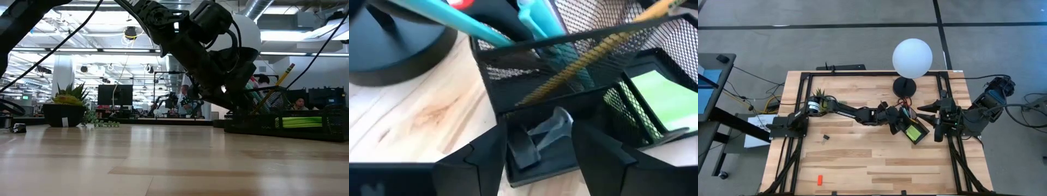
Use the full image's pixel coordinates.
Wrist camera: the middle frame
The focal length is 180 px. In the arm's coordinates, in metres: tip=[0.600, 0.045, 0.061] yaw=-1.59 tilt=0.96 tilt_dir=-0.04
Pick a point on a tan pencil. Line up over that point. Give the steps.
Tan pencil: at (595, 57)
Where the gripper would land: (536, 152)
Offset right in the picture ≈ 0.032 m
Offset up in the picture ≈ 0.036 m
Picture right, in the arm's axes = (cos(yaw), sin(yaw)) = (cos(-1.59), sin(-1.59)) = (-0.019, -1.000)
Picture up, in the arm's axes = (-sin(yaw), cos(yaw)) = (1.000, -0.019)
Move = offset right × picture right + offset up × picture up = 0.032 × (-0.019, -1.000) + 0.036 × (1.000, -0.019) = (0.035, -0.033) m
New position = tip + move = (0.600, 0.045) + (0.035, -0.033) = (0.635, 0.012) m
Length of the move = √(0.035² + (-0.033)²) = 0.048 m
Lined up before the move (within 0.02 m)? 0.048 ≥ 0.02, so no
